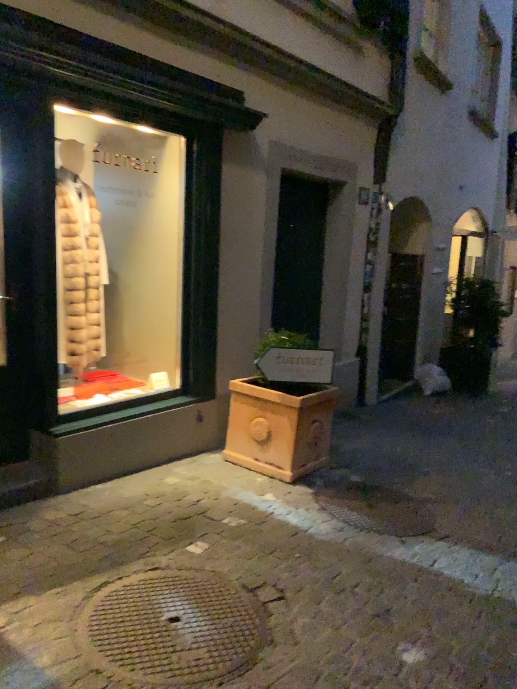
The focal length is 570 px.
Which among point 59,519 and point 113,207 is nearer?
point 59,519

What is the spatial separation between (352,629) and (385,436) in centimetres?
288

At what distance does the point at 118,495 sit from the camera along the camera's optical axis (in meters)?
3.18

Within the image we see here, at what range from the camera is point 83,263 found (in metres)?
3.76

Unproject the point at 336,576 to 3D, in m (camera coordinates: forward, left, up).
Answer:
(2.53, -0.35, -1.06)

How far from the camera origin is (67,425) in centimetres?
326

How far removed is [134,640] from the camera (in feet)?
6.57

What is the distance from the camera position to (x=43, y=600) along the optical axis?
217 centimetres

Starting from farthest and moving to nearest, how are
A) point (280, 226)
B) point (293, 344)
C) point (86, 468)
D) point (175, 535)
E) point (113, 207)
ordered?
point (280, 226), point (113, 207), point (293, 344), point (86, 468), point (175, 535)

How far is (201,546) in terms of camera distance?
270 cm

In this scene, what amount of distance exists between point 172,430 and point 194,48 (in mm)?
2457

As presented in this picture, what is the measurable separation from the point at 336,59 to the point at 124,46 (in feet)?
7.49

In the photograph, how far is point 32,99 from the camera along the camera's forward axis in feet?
9.47

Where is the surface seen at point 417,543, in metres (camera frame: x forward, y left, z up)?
(2.93, -0.82, -1.06)

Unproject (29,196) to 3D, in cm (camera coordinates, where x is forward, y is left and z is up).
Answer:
(302, 120, 74)

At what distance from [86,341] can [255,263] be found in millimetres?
1423

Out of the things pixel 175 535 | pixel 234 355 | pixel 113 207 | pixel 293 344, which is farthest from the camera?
pixel 234 355

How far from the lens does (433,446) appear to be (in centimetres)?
470

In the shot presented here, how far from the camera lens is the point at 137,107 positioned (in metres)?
3.22

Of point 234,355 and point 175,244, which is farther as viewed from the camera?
point 234,355

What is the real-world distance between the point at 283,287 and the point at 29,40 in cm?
281

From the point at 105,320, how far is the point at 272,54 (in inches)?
89.1

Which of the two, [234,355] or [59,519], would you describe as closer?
[59,519]
